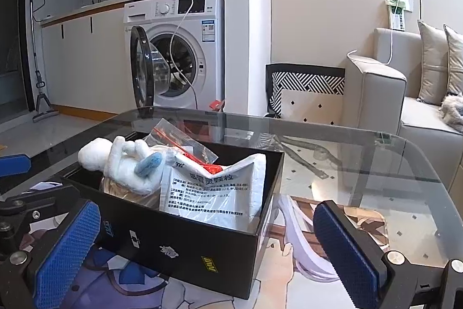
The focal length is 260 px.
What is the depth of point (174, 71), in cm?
138.8
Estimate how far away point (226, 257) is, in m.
0.16
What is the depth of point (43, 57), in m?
2.01
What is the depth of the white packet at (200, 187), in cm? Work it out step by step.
Real size ≈ 7.6 cm
Edge pixels: (161, 184), (262, 193)
Apparent size = √((262 - 161)² + (193 - 184)²) = 101 px
Depth = focal length × real size / apparent size = 260 × 7.6 / 101 = 19.6 cm
